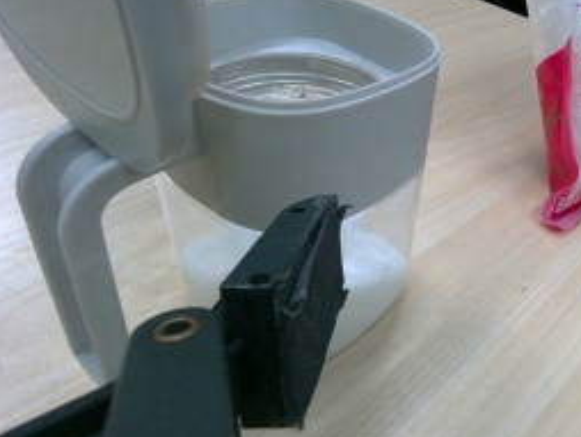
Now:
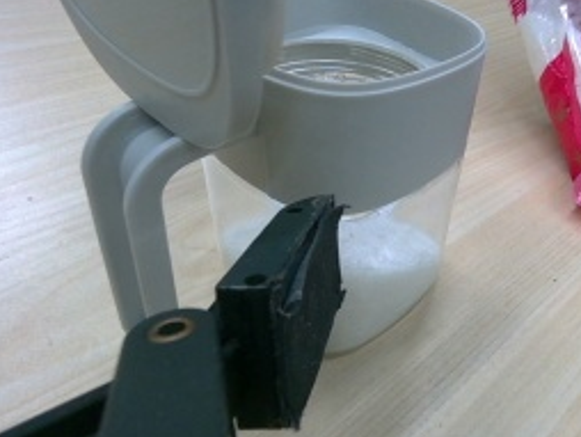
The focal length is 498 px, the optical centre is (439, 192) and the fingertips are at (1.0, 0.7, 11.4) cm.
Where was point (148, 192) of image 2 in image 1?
[87, 216]
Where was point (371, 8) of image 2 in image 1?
[328, 19]
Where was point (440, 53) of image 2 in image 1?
[397, 65]
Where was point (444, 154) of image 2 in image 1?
[404, 166]
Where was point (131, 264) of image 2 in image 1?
[75, 289]
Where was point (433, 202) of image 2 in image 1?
[396, 214]
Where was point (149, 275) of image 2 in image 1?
[92, 301]
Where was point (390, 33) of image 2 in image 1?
[347, 44]
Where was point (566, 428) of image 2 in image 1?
out of view
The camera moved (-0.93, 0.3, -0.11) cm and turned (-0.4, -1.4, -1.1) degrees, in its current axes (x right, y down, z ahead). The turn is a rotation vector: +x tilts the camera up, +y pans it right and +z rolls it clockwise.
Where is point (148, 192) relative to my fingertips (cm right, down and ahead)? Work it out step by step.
Match in image 1: (87, 216)
Lens distortion: small
Without the rotation = (87, 216) rotated by (0.4, 1.4, 1.1) degrees = (105, 206)
Parallax in x = 105 - 148 = -43 px
Pixels from centre = 105 - 439 = -334 px
Depth = (focal length * move right - pixels from centre * move ahead) / parallax = (498 * (-0.93) - (-334) * (-0.11)) / (-43) = (-463.14 - 36.74) / (-43) = -499.88 / (-43) = 11.6 cm
Right of the camera = (x - centre x) * depth / focal length = (148 - 439) * 11.6 / 498 = -6.8 cm
Down from the camera = (y - centre y) * depth / focal length = (192 - 192) * 11.6 / 498 = 0.0 cm
Offset = (right, down, depth) - fingertips = (-6.8, 0.0, 11.6) - (1.0, 0.7, 11.4) = (-7.8, -0.7, 0.2) cm
Between the fingers? no
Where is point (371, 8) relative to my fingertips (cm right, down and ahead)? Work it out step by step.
Match in image 1: (328, 19)
Lens distortion: small
Without the rotation = (328, 19) rotated by (0.4, 1.4, 1.1) degrees = (344, 14)
Parallax in x = 344 - 371 = -27 px
Pixels from centre = 344 - 439 = -95 px
Depth = (focal length * move right - pixels from centre * move ahead) / parallax = (498 * (-0.93) - (-95) * (-0.11)) / (-27) = (-463.14 - 10.45) / (-27) = -473.59 / (-27) = 17.5 cm
Right of the camera = (x - centre x) * depth / focal length = (371 - 439) * 17.5 / 498 = -2.4 cm
Down from the camera = (y - centre y) * depth / focal length = (8 - 192) * 17.5 / 498 = -6.5 cm
Offset = (right, down, depth) - fingertips = (-2.4, -6.5, 17.5) - (1.0, 0.7, 11.4) = (-3.4, -7.2, 6.1) cm
Between the fingers? no
